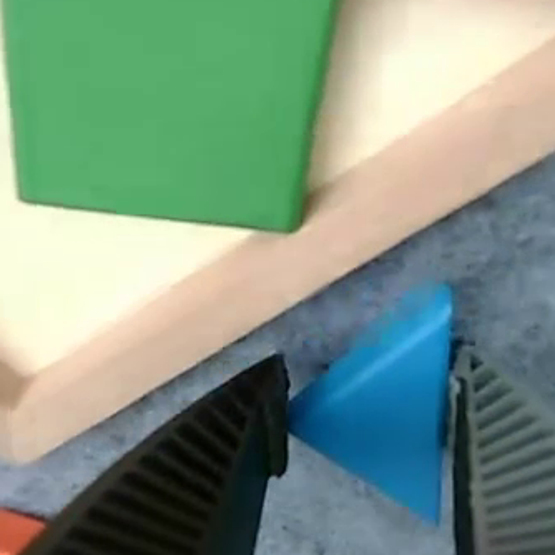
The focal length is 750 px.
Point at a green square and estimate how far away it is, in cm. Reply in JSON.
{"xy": [168, 44], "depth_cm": 8.4}
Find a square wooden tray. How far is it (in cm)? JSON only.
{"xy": [20, 318], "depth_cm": 11.6}
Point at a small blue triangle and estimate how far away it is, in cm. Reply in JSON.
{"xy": [371, 416], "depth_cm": 12.0}
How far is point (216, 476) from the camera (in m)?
0.101
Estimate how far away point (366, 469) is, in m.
0.127
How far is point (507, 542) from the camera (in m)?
0.084
